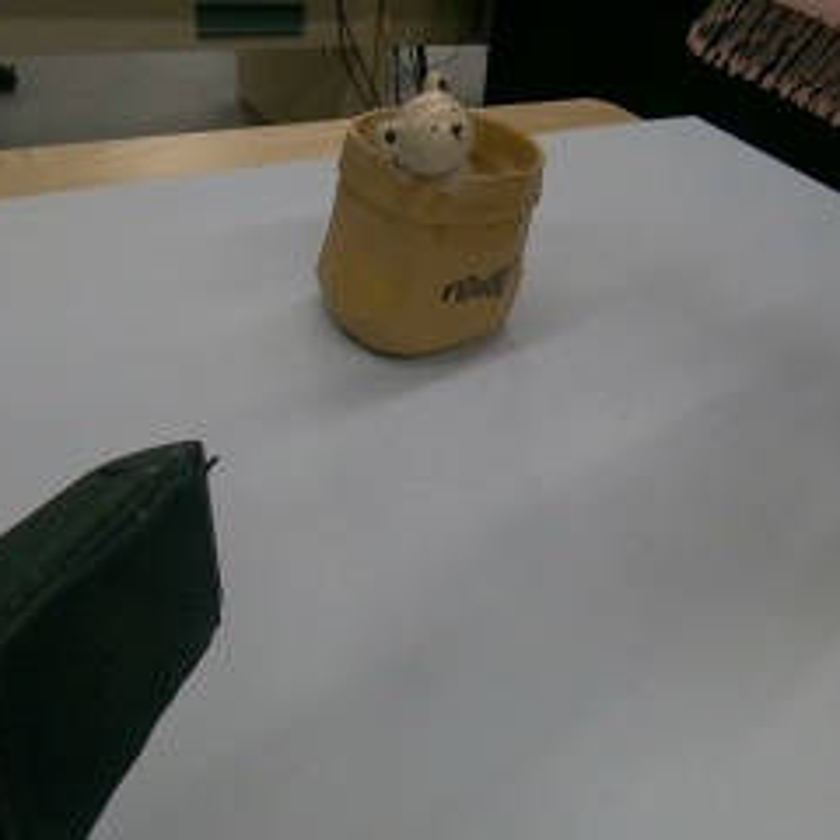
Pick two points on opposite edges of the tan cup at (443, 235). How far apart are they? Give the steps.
True size ≈ 7.5 cm
Opposite edges: (335, 213), (524, 252)
Size in pixels = √((524 - 335)² + (252 - 213)²) = 193 px
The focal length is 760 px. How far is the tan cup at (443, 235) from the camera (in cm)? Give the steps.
Depth = focal length × true size / size in pixels = 760 × 7.5 / 193 = 29.5 cm
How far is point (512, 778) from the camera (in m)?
0.189
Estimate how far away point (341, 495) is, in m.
0.248
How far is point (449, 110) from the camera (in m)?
0.247
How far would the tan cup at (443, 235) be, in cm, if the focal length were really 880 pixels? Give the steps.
Depth = focal length × true size / size in pixels = 880 × 7.5 / 193 = 34.2 cm
